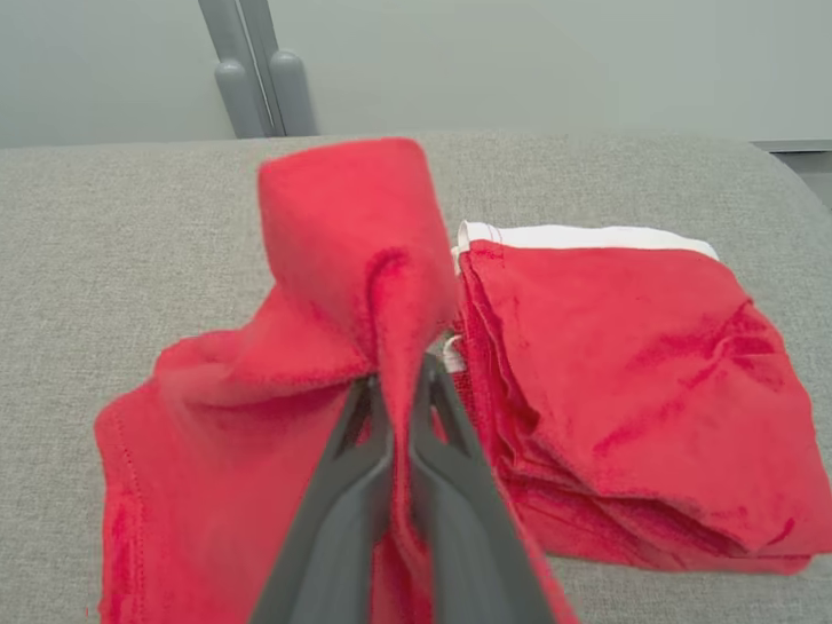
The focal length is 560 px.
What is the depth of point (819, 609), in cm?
22.9
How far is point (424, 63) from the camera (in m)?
0.61
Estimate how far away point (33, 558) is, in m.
0.24
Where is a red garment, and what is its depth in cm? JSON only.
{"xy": [642, 412], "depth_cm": 22.6}
